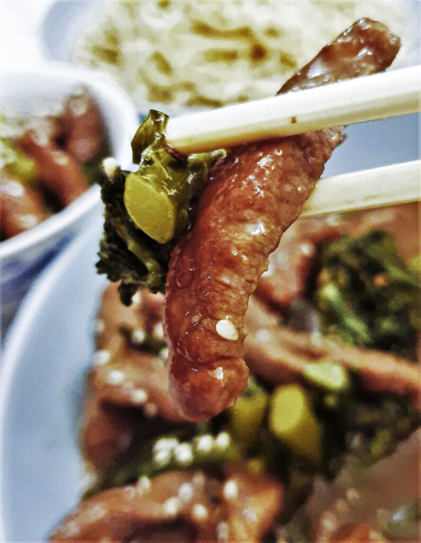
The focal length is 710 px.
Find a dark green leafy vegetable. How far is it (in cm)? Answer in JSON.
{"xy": [152, 214], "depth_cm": 10.6}
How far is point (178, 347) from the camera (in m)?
0.109
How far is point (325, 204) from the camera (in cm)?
11.6
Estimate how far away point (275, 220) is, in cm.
10.7
